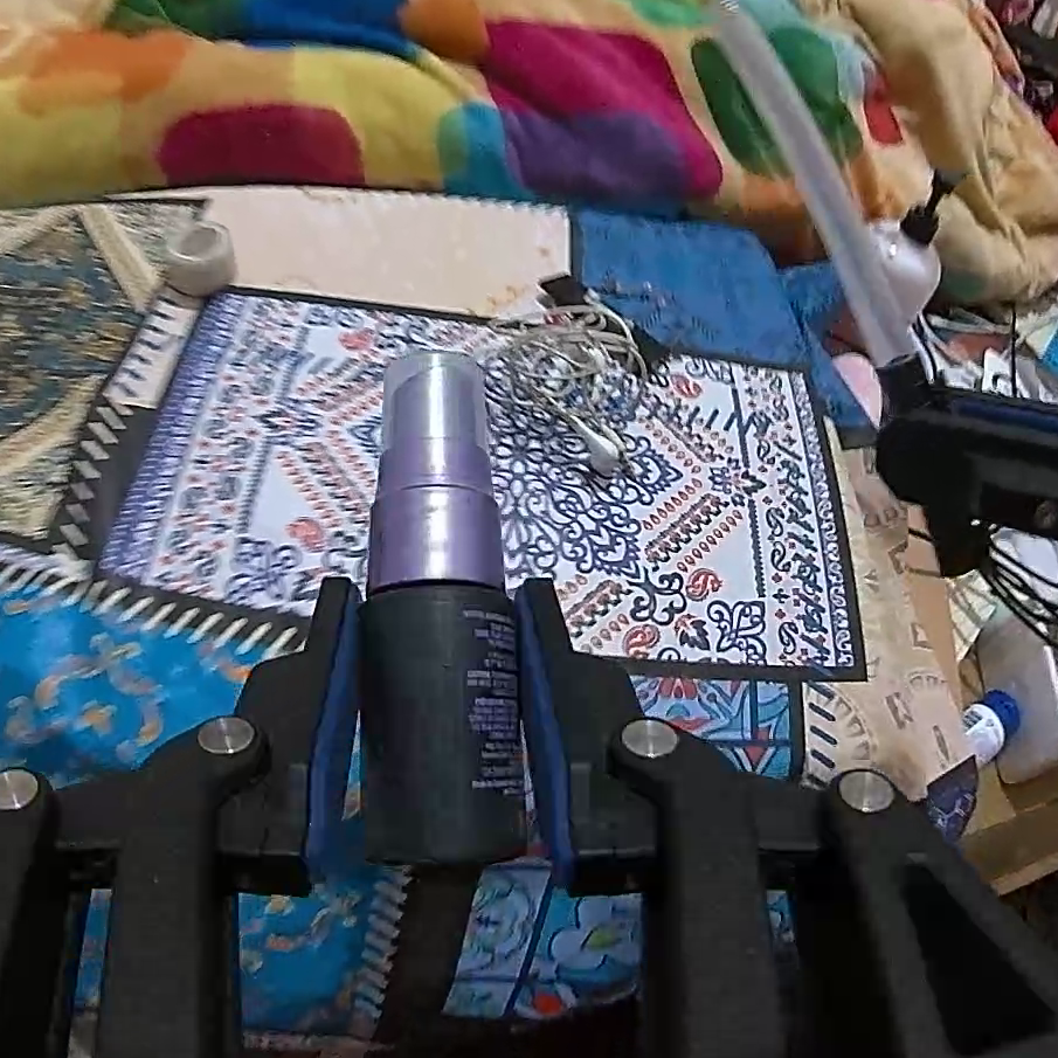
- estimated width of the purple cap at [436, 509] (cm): 1.9
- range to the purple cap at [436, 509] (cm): 11.4
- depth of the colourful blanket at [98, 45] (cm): 45.8
